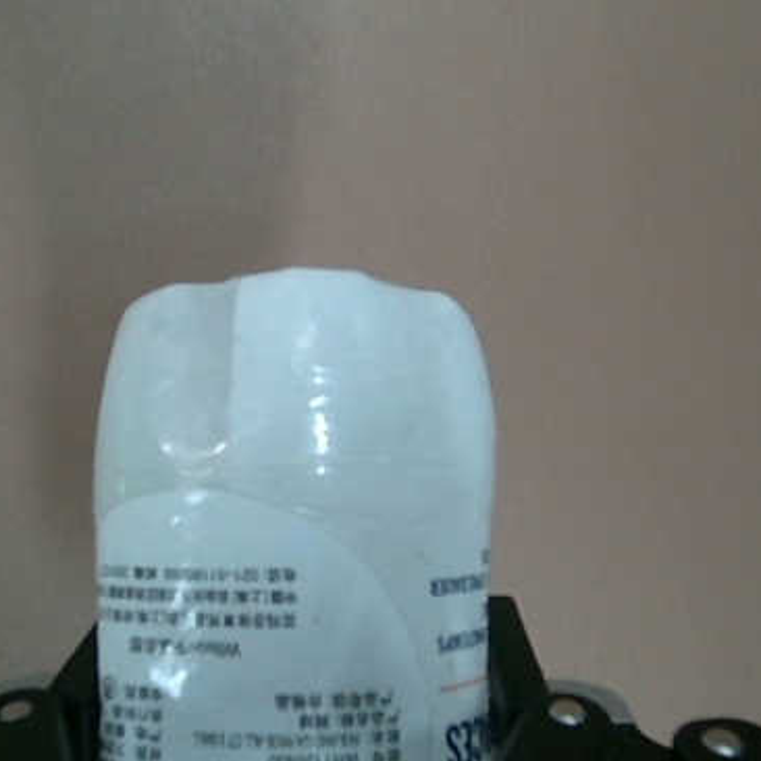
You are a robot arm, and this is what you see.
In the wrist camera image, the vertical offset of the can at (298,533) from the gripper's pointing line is 41 mm up.
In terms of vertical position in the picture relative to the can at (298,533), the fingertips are further down.
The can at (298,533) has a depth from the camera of 116 mm.
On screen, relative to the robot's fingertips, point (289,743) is lower.
